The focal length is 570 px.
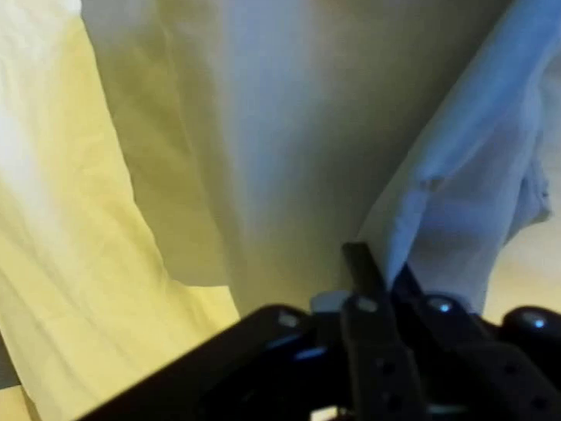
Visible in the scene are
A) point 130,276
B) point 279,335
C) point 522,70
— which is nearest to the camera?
point 279,335

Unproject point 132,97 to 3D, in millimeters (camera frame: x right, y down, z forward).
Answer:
(-81, -62, 308)

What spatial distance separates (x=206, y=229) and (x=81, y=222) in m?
0.085

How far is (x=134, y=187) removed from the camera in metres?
0.319

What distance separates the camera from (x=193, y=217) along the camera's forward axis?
315mm

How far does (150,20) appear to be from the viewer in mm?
299

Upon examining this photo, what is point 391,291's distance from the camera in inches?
5.47

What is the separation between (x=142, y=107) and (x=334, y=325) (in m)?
0.215

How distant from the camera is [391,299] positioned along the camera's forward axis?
13.5cm

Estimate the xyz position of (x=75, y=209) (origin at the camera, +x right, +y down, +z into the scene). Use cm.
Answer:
(-12.6, -0.1, 34.2)

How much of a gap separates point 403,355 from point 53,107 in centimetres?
29.5

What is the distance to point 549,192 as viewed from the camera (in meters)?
0.264

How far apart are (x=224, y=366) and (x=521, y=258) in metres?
0.213

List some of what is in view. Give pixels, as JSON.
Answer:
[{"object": "held sheet", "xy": [320, 130]}]

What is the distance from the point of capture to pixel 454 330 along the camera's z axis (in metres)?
0.118

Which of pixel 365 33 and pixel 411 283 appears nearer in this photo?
pixel 411 283

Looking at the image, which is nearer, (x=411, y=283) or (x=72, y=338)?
(x=411, y=283)

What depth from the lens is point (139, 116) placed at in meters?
0.309
